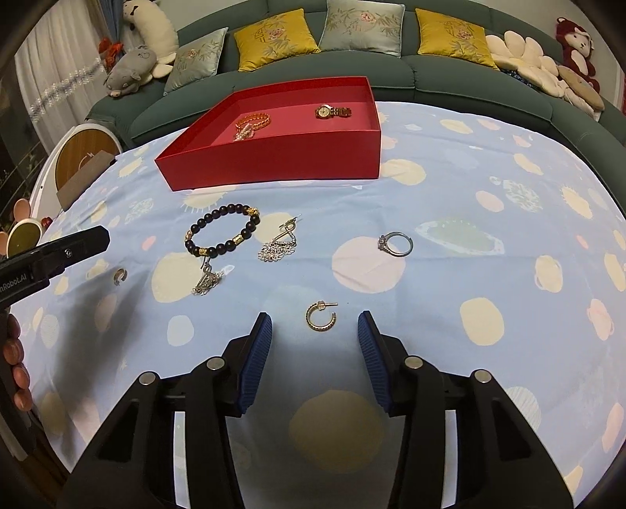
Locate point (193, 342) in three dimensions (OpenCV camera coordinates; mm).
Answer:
(-78, 58, 135)

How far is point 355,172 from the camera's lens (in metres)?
0.204

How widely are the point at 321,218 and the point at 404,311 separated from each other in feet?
0.308

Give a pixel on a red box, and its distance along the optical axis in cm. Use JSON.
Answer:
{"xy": [274, 165], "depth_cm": 20.9}

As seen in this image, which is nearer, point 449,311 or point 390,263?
point 449,311

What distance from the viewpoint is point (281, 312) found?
0.142 metres

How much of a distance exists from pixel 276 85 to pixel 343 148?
265 millimetres

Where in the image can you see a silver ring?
(396, 243)

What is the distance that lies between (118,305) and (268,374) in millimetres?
158

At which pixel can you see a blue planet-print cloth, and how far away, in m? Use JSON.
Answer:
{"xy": [470, 313], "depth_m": 0.120}

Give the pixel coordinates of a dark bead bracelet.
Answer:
(223,235)

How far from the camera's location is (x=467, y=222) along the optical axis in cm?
16.2

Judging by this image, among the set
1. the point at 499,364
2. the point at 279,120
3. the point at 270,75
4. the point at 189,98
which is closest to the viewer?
the point at 499,364

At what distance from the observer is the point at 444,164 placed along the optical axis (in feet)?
0.692

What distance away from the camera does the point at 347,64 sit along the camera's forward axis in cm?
69.3

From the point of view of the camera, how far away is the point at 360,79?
308mm

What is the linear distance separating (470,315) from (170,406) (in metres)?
0.157

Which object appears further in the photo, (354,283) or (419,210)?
(419,210)

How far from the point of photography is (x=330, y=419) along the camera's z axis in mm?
100

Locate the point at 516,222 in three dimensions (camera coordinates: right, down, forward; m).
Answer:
(0.177, -0.027, 0.154)

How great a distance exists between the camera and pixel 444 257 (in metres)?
0.147
